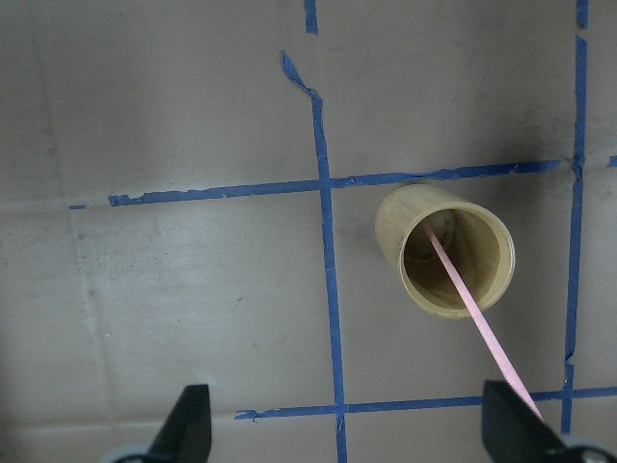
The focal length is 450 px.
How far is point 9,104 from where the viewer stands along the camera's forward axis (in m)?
0.414

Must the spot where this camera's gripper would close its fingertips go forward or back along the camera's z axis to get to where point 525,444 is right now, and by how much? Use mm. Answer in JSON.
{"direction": "back", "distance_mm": 44}

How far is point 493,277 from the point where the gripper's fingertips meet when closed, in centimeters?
20.0

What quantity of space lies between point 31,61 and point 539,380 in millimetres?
584

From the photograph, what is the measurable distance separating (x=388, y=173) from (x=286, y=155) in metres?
0.096

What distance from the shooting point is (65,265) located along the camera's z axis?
44.5cm

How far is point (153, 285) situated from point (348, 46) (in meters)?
0.296

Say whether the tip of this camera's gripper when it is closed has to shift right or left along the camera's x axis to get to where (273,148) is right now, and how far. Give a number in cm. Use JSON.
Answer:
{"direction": "left", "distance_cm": 4.9}

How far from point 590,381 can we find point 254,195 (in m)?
0.393

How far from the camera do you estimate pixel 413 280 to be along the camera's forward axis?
0.371 meters

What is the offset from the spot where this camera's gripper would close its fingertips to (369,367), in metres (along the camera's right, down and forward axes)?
(0.046, 0.084, 0.300)

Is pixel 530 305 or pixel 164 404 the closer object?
pixel 530 305

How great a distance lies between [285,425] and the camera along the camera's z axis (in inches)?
18.74

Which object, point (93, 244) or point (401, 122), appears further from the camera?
point (93, 244)

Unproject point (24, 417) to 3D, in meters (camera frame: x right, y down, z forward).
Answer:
(-0.316, 0.206, 0.482)

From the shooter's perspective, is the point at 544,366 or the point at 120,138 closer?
the point at 120,138

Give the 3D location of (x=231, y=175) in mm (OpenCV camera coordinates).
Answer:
(-78, -51, 422)

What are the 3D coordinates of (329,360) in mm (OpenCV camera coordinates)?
(15, 136, 459)

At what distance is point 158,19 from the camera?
0.395 meters

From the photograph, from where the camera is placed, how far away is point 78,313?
17.92 inches

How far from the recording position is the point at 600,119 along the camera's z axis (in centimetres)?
40.4

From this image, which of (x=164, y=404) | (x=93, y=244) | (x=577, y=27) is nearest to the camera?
(x=577, y=27)

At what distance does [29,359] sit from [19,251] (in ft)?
0.387

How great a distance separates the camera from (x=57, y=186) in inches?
16.86

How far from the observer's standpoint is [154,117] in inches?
16.26

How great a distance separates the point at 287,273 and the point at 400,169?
14.8 cm

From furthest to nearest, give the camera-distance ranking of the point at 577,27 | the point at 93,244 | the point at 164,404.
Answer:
the point at 164,404
the point at 93,244
the point at 577,27
